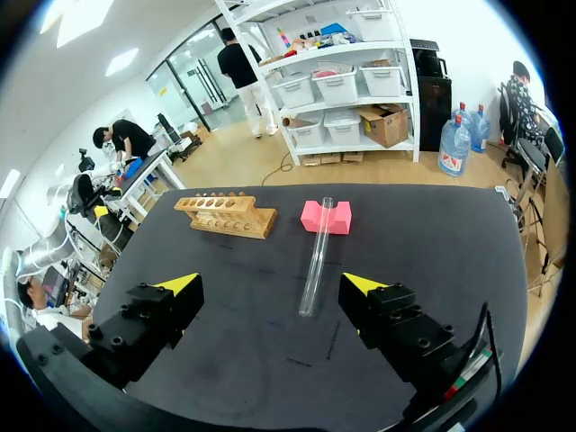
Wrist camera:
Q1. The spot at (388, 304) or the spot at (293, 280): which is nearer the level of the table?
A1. spot at (293, 280)

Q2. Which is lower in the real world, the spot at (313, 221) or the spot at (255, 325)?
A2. spot at (255, 325)

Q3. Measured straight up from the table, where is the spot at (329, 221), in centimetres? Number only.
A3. 2.6

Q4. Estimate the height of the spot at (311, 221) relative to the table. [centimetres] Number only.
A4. 3.1

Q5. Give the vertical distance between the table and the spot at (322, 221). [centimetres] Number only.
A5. 3.0

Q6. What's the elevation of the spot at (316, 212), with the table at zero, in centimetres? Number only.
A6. 3.4

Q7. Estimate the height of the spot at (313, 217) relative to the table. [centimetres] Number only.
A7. 3.5

